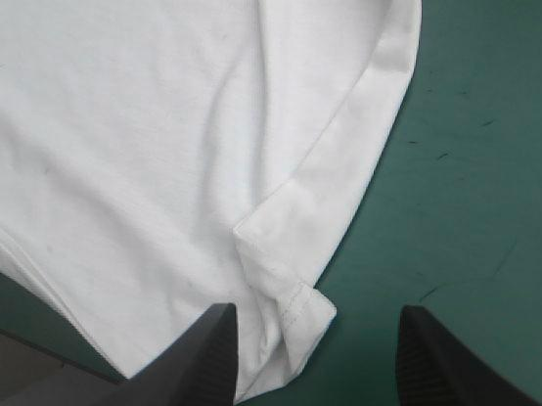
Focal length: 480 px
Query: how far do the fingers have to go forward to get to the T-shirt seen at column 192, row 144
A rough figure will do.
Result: 18 cm.
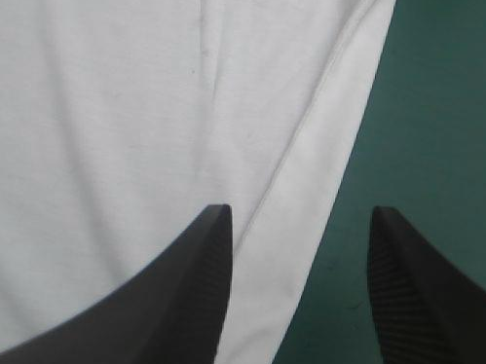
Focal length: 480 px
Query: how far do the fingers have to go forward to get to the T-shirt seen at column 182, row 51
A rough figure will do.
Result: 20 cm.
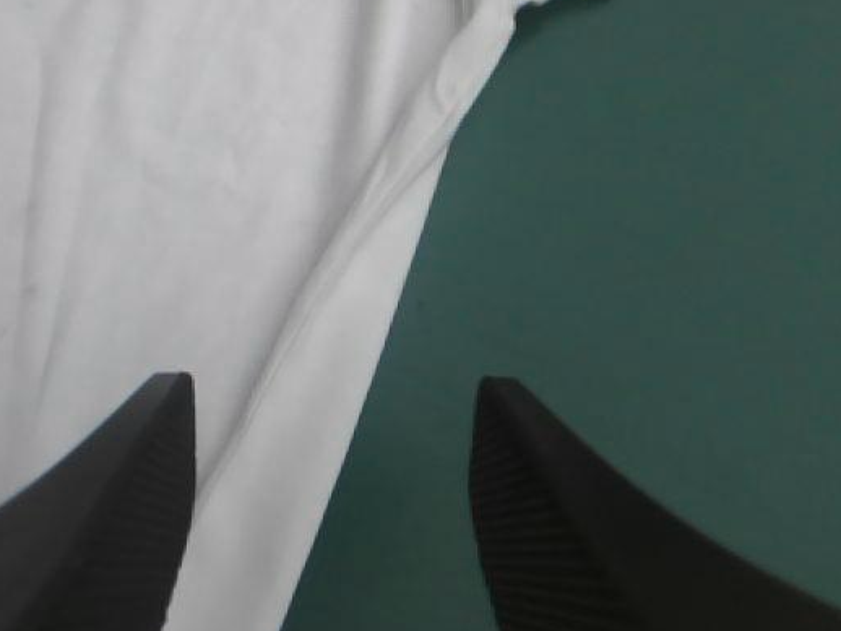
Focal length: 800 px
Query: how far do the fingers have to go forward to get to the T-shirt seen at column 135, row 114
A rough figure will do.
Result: 16 cm.
